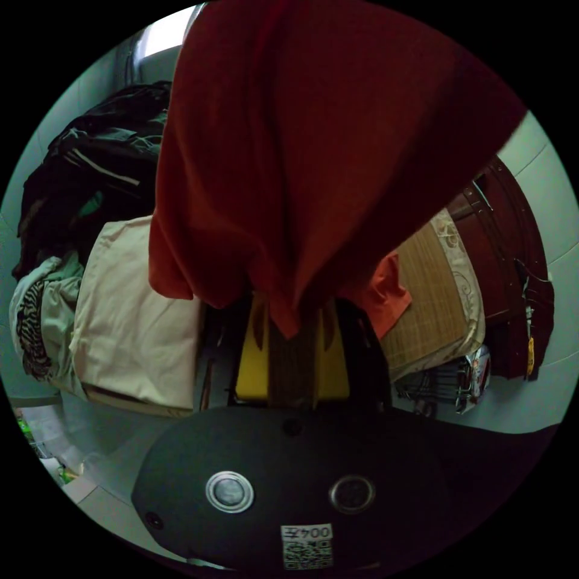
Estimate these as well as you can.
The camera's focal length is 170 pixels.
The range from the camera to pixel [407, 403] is 132 cm.
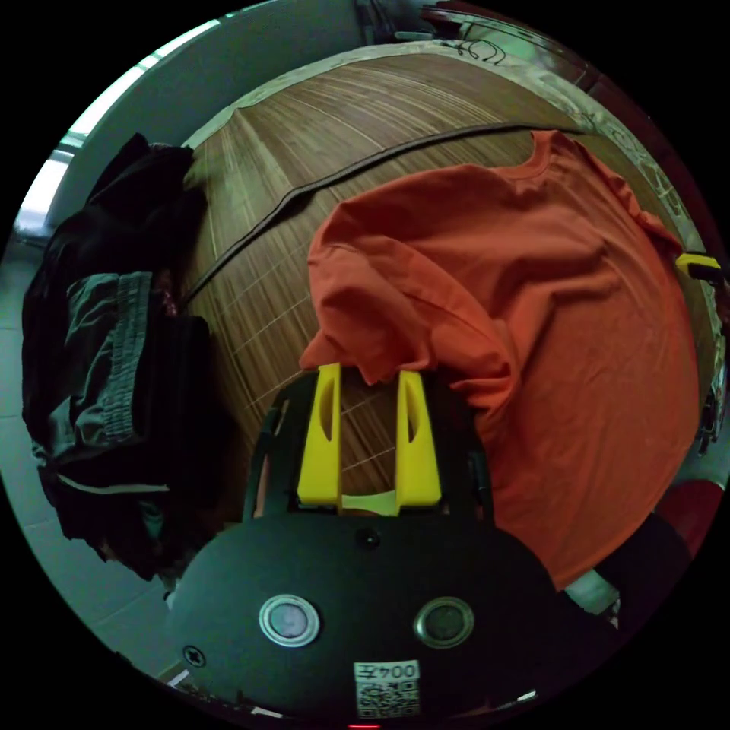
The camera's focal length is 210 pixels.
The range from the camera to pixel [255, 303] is 32 cm.
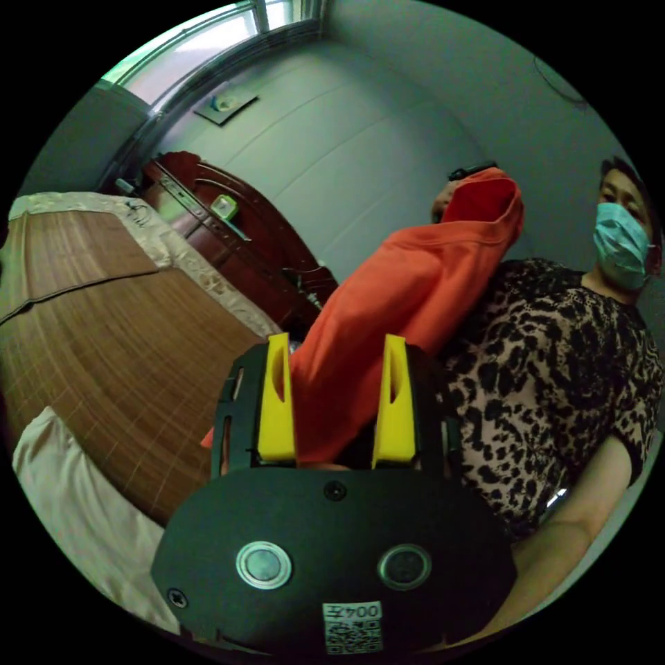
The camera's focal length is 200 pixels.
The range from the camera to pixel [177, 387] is 68 cm.
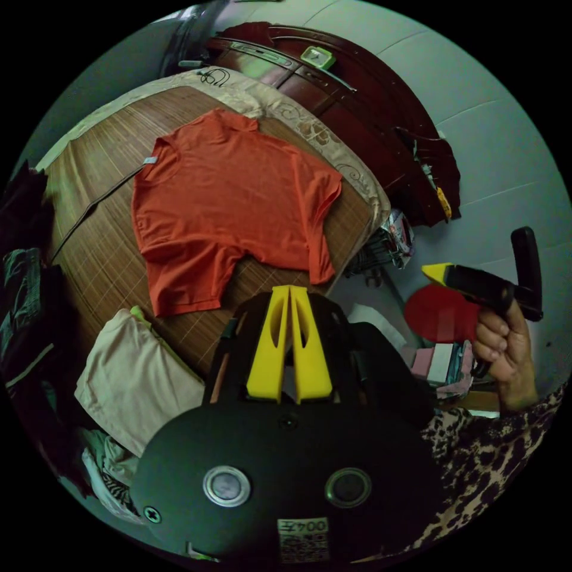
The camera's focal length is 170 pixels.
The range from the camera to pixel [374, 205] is 109 cm.
